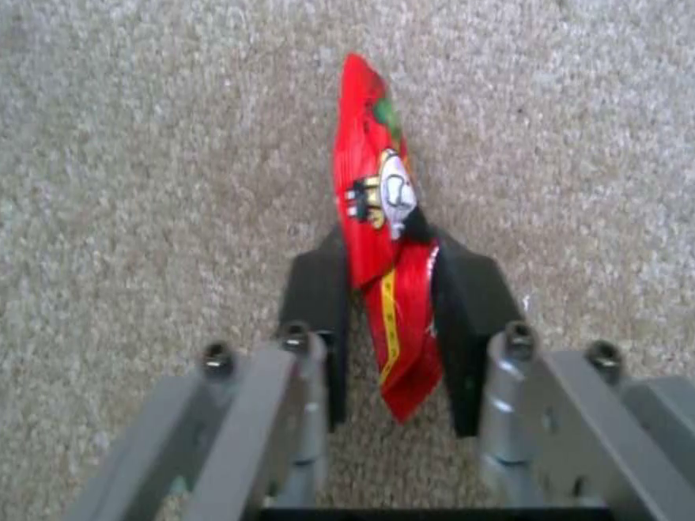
Estimate the camera's range to the red snack wrapper located at (x=378, y=201). Use centimetres.

10.7

Distance of point (x=309, y=243) relative to the red snack wrapper located at (x=378, y=201)? Use centimetres.

3.1

Which one is more distant from the lens: point (x=249, y=243) or point (x=461, y=323)?

point (x=249, y=243)

What is the direct line distance between point (x=274, y=247) and point (x=48, y=490)? Use centimetres.

9.1

